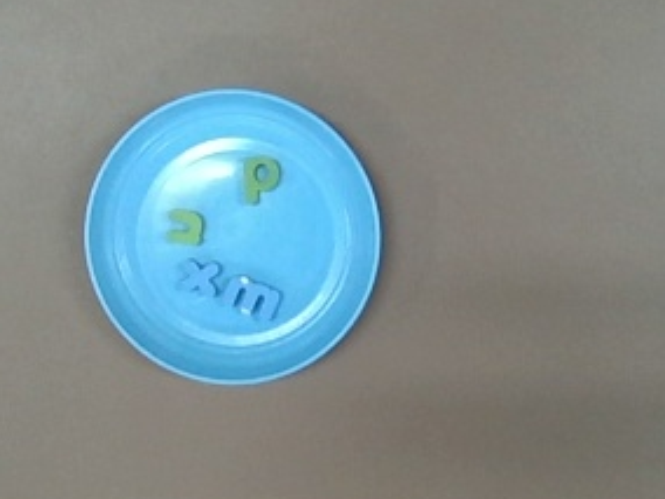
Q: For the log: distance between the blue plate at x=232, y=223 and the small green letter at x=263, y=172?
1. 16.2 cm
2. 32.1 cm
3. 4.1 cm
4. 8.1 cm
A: 3
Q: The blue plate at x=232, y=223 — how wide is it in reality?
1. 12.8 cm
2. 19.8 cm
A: 2
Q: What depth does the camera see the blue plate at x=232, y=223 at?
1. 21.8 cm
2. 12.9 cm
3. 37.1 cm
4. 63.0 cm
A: 4
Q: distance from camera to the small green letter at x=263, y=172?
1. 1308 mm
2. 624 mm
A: 2
